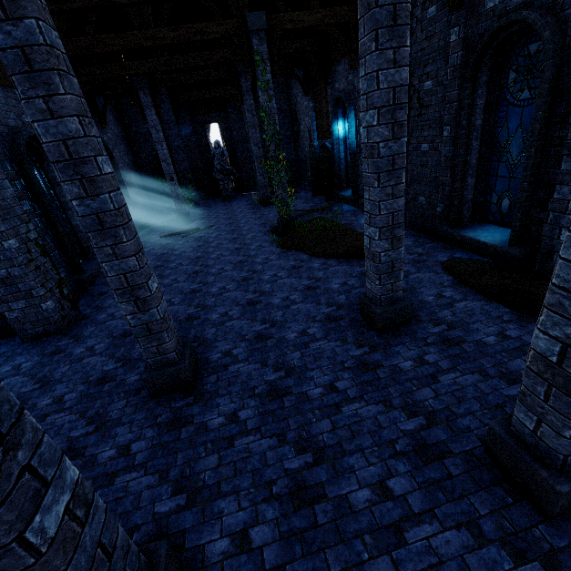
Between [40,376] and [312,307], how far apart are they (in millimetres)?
5694

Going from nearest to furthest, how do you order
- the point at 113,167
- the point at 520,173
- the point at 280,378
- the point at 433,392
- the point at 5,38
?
1. the point at 5,38
2. the point at 433,392
3. the point at 280,378
4. the point at 520,173
5. the point at 113,167

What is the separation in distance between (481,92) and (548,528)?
7.62 meters

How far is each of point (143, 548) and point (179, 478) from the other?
3.38 feet

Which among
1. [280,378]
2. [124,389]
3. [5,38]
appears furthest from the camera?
[124,389]

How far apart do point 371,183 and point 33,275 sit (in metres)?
7.49

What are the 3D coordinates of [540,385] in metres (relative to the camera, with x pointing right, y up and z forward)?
(2.14, -0.84, 2.44)

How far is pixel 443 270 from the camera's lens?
23.3 ft

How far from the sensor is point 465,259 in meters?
7.20

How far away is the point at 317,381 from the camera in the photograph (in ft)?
14.9

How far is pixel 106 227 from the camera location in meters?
3.66

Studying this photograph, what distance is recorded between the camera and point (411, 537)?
105 inches

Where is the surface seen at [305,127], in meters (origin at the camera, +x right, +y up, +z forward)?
(1.25, 9.84, 18.14)

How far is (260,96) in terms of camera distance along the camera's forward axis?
10.3m

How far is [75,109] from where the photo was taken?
3.15 metres

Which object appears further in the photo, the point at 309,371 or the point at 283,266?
the point at 283,266

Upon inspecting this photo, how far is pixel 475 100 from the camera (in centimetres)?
644

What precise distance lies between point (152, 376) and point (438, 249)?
25.3 ft

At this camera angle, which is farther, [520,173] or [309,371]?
[520,173]

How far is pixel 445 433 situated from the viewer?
137 inches

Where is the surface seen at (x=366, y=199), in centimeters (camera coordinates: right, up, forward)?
(130, 137, 468)

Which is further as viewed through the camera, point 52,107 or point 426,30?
point 426,30

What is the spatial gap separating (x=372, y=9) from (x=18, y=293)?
855 centimetres
